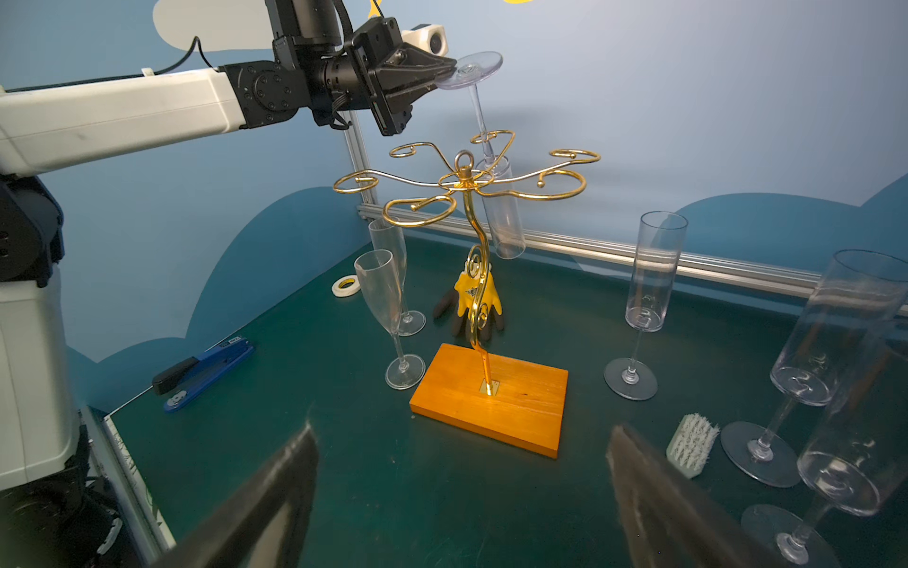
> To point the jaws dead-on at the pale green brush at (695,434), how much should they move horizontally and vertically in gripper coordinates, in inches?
Right: 11.5 inches, down: 10.5 inches
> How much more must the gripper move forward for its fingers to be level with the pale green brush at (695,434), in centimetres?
~19.0 centimetres
